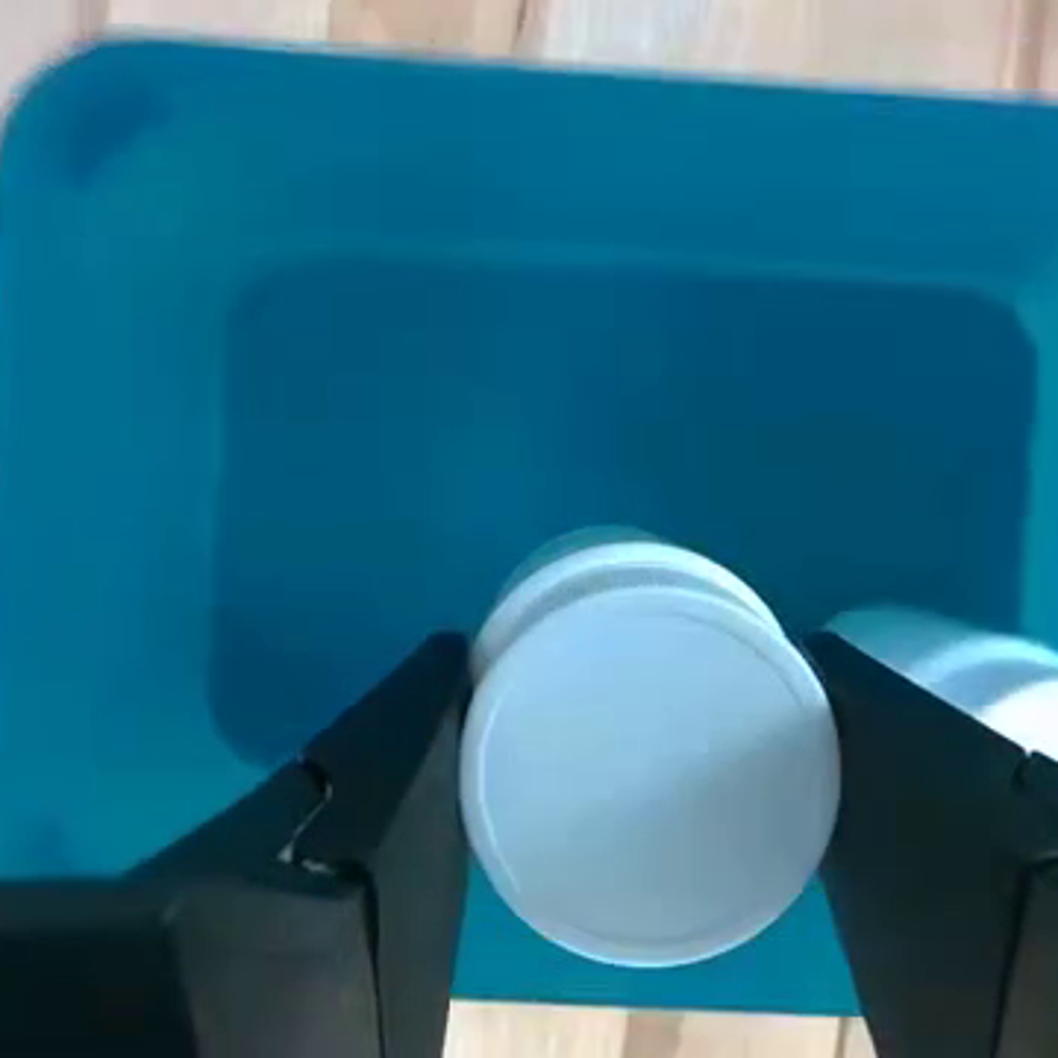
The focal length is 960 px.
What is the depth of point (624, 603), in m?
0.085
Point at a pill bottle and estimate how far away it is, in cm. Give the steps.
Location: (650, 747)
Endpoints: (465, 729), (839, 772)
Size in pixels = √((839 - 465)² + (772 - 729)²) = 376 px
True size ≈ 3.4 cm
Distance = focal length · true size / size in pixels = 960 · 3.4 / 376 = 8.7 cm
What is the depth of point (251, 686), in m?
0.192
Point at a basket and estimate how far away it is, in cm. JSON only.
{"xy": [95, 530], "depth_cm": 14.9}
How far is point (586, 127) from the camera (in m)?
0.142
